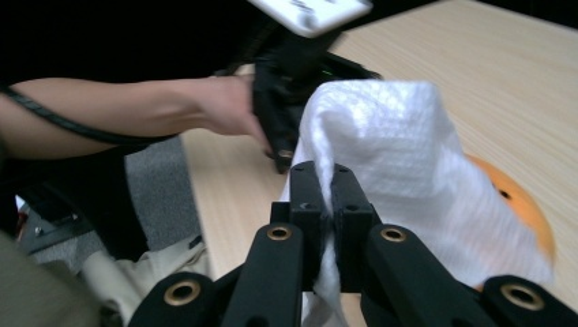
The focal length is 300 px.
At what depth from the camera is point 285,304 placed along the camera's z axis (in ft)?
0.161

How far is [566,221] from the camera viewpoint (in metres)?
0.243

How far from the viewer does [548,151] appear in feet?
0.968

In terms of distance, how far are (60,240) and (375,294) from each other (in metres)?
1.458

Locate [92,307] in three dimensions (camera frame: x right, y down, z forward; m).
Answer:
(-0.202, 0.148, 0.302)

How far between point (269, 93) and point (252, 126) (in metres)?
0.039

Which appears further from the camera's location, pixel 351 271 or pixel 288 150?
pixel 288 150

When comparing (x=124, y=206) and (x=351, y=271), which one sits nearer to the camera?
(x=351, y=271)

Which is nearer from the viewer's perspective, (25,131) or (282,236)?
(282,236)

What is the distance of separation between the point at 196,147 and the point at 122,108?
118 mm

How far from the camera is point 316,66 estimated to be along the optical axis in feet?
0.725

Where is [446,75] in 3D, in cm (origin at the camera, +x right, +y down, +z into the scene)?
(22.1, -12.3, 41.3)

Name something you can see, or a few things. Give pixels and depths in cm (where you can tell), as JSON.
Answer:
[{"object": "white wipe", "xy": [401, 164], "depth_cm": 12.5}, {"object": "orange plush toy", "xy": [521, 205]}]

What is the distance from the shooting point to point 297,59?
0.197 metres

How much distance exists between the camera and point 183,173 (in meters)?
1.290

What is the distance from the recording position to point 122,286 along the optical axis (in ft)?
1.063

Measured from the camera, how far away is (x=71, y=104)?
277mm

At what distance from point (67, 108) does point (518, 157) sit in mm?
442
